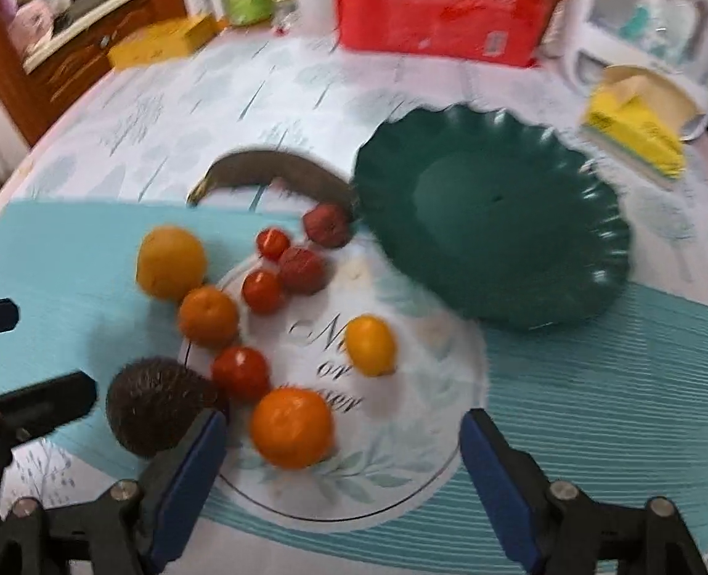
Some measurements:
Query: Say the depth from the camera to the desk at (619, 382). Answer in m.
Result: The depth is 0.218 m.
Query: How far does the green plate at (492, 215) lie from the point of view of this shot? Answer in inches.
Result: Approximately 11.3 in.
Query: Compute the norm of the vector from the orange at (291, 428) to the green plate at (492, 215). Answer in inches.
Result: Around 8.7 in, point to point.
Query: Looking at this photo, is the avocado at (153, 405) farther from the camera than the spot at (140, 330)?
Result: Nope.
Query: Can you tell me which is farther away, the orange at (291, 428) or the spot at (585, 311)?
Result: Probably the spot at (585, 311).
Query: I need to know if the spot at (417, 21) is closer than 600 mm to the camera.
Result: Yep.
